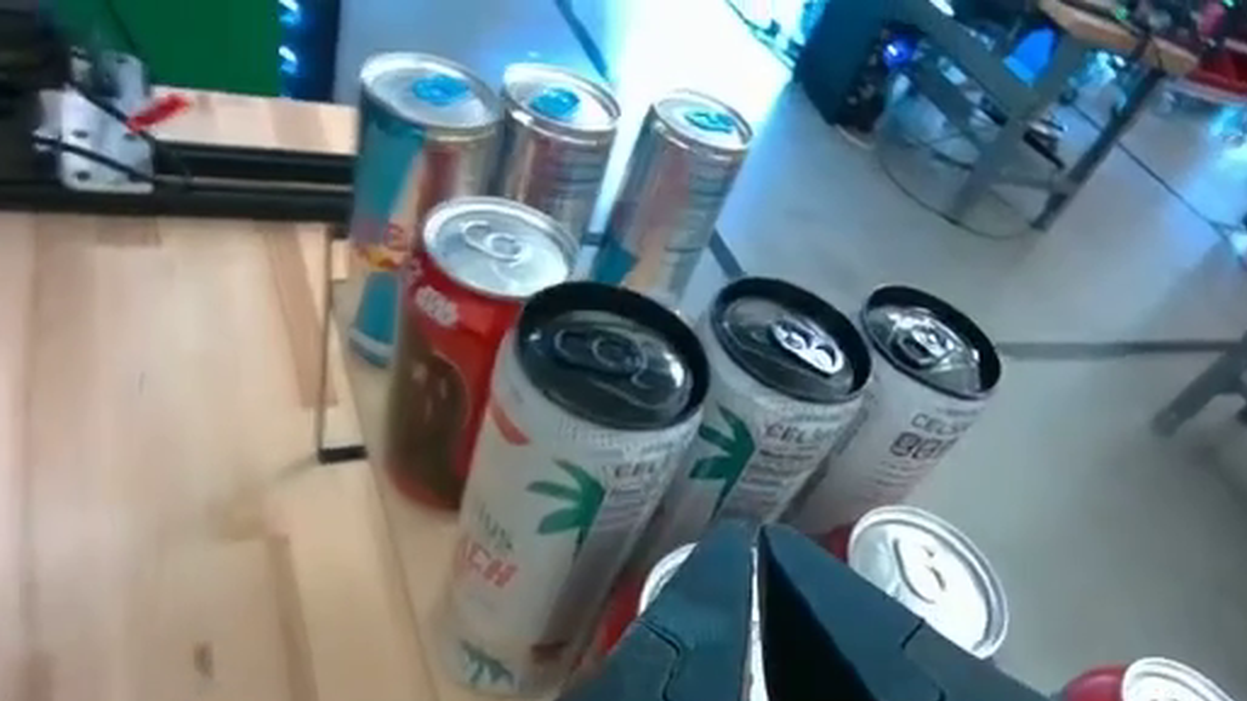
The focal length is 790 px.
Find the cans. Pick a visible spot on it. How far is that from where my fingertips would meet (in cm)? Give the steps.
Where the fingertips would meet: at (769, 565), depth ~ 10.9 cm
Cans: at (568, 462), depth ~ 20.0 cm
Forward = object depth - fingertip depth = 20.0 - 10.9 = 9.1 cm
Right of the fingertips ~ -4.2 cm
Down from the fingertips ~ -1.1 cm
Straight-line distance = sqrt(forward**2 + right**2 + down**2) = sqrt(9.1**2 + (-4.2)**2 + (-1.1)**2) = 10.1 cm
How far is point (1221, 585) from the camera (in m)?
2.226
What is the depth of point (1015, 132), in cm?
309.7
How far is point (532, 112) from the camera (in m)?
0.324
